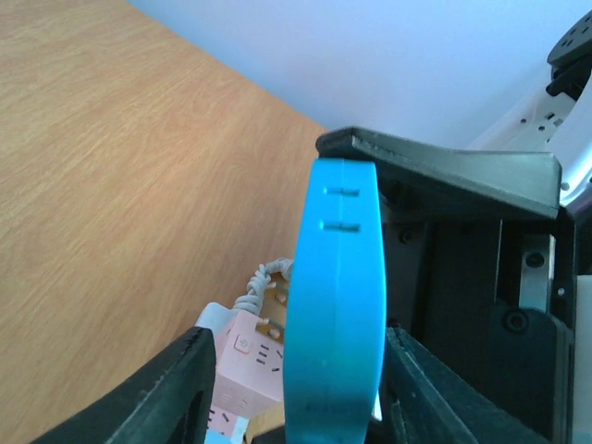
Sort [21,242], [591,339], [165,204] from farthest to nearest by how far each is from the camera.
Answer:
[165,204] > [21,242] > [591,339]

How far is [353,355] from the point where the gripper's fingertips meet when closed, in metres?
0.035

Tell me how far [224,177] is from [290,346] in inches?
19.34

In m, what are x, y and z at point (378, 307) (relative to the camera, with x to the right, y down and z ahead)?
(0.015, 0.016, 0.065)

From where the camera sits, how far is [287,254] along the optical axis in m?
0.503

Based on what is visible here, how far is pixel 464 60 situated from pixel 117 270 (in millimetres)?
692

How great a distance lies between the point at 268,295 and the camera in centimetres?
44.3

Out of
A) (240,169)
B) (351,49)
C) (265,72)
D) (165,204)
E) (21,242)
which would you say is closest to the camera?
(21,242)

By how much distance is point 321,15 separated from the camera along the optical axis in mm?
681

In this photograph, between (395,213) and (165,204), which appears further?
(165,204)

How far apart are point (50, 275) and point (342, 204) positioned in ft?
1.154

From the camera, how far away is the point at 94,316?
33.2cm

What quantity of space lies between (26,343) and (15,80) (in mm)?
348

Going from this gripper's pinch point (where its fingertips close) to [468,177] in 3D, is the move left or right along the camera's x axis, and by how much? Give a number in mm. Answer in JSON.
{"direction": "right", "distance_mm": 52}

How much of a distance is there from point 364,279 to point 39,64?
600 mm

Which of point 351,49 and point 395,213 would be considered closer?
point 395,213

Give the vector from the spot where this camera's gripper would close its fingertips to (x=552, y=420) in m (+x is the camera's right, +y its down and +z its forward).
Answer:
(0.075, 0.025, 0.009)

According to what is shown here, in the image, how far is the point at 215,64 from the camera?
732 millimetres

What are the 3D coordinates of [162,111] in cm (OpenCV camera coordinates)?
(-20.3, -16.7, 56.0)

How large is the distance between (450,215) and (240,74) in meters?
0.711

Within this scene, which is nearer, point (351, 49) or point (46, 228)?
point (46, 228)

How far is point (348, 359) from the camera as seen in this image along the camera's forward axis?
6.3cm

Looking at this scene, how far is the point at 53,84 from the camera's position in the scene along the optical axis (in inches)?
18.97

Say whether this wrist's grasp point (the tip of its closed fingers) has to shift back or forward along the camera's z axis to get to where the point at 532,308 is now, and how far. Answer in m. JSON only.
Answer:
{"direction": "forward", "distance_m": 0.024}

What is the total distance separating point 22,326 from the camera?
301 millimetres

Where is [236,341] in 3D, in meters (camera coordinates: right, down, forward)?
(-0.045, 0.098, 0.289)

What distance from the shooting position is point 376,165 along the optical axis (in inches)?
3.90
